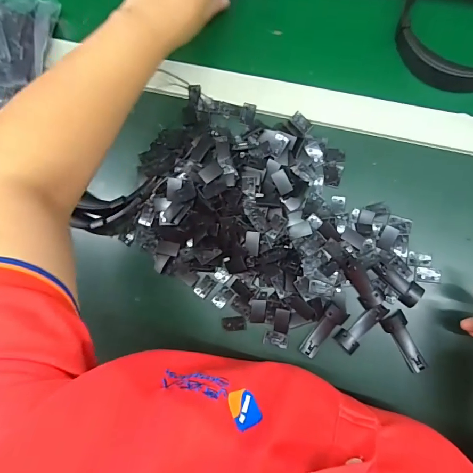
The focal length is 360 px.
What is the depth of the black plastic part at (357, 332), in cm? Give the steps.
Edge pixels: (380, 304), (341, 347)
Actual span: about 6.0 cm
Span in the image = sqrt((380 - 341)^2 + (347 - 304)^2) = 58 px
Depth = focal length * actual span / span in the image = 360 * 6.0 / 58 = 37.2 cm
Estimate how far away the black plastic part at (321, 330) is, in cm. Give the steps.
Edge pixels: (340, 308), (301, 353)
Actual span: about 6.3 cm
Span in the image = sqrt((340 - 301)^2 + (353 - 308)^2) = 60 px
Depth = focal length * actual span / span in the image = 360 * 6.3 / 60 = 37.8 cm
